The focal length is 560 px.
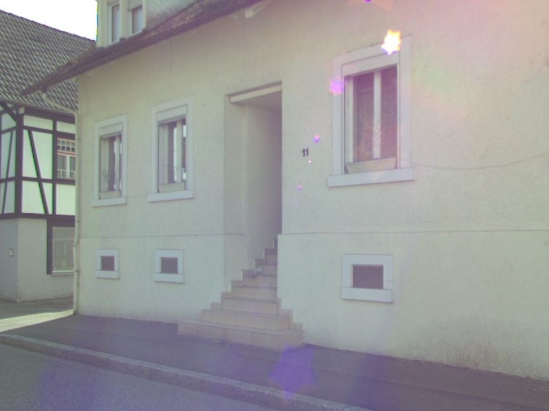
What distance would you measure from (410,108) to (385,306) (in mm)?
2527

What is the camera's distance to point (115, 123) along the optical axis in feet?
39.0

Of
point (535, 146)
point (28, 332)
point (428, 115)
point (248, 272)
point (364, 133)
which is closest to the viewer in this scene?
point (535, 146)

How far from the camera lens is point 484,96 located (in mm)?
6665

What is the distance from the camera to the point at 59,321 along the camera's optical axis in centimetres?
1216

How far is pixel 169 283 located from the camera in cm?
1027

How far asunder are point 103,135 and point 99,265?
2732 mm

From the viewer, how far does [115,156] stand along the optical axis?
41.5 ft

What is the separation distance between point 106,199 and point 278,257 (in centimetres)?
428

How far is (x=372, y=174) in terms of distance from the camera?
7566 mm

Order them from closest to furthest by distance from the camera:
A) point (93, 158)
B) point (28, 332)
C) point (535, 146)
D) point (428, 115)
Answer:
point (535, 146)
point (428, 115)
point (28, 332)
point (93, 158)

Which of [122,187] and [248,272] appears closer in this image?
[248,272]

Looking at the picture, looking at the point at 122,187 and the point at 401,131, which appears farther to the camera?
the point at 122,187

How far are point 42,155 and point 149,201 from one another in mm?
6921

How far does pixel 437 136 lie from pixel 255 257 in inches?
161

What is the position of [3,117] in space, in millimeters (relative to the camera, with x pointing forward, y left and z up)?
(16235, 7769, 2442)

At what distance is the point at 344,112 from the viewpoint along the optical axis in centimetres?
804

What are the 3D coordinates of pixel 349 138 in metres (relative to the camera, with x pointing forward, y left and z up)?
(8.08, -1.07, 0.92)

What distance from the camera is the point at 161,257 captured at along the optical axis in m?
10.5

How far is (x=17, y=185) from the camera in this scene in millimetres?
15580

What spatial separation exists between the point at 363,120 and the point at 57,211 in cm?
1111

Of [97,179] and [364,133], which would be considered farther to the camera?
[97,179]

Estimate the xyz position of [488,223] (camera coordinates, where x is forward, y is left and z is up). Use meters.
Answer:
(6.53, -2.49, -0.21)
